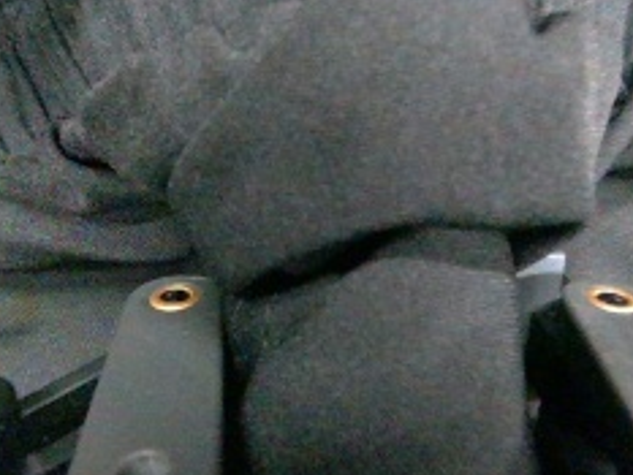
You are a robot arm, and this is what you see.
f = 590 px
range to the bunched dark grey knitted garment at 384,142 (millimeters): 73
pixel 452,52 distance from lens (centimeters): 7.2
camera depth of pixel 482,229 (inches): 2.9
